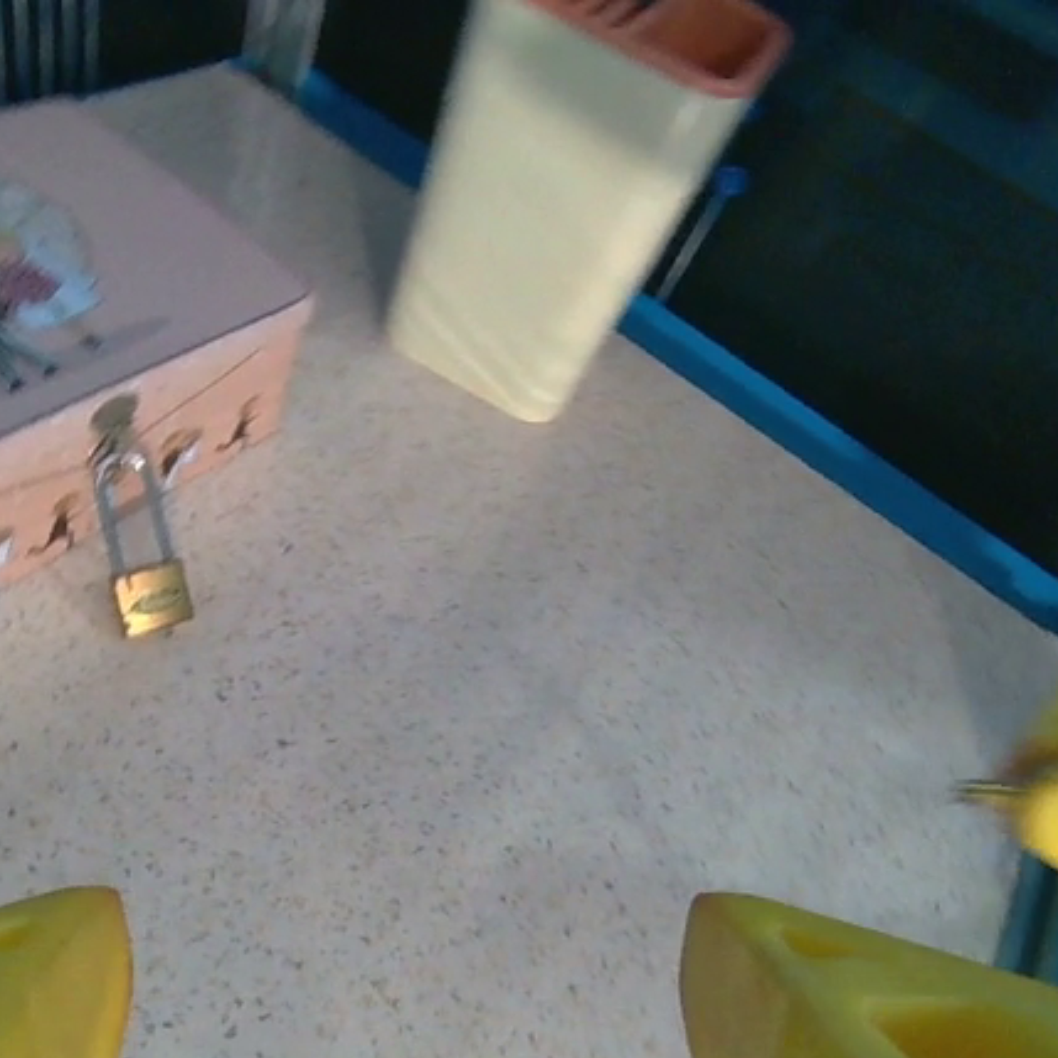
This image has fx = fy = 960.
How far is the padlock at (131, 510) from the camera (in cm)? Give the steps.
Physical size ~ 9.5 cm
Edge pixels: (106, 402), (161, 632)
Apparent size = sqrt((161 - 106)**2 + (632 - 402)**2) = 236 px
Depth = focal length * physical size / apparent size = 960 * 9.5 / 236 = 38.6 cm
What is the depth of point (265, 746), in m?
0.385
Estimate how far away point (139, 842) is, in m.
0.348
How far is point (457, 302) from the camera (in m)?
0.518
